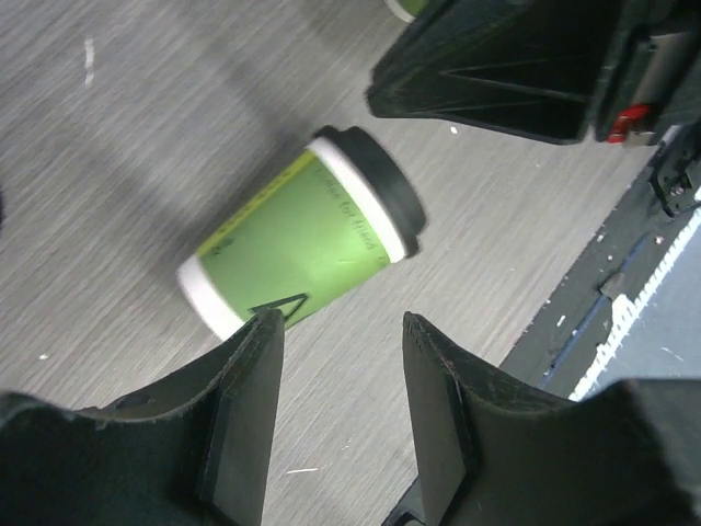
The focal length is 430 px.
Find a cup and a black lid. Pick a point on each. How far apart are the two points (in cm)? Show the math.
Cup: at (342, 216), depth ≈ 20.1 cm
Black lid: at (362, 148), depth ≈ 20.2 cm
Gap across the image ≈ 3.3 cm
Depth gap = 20.2 - 20.1 = 0.1 cm
Total distance = √(gap across the image² + depth gap²) = √(3.3² + 0.1²) = 3.3 cm
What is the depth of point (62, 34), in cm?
21.5
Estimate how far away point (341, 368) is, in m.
0.32
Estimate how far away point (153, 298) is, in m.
0.25
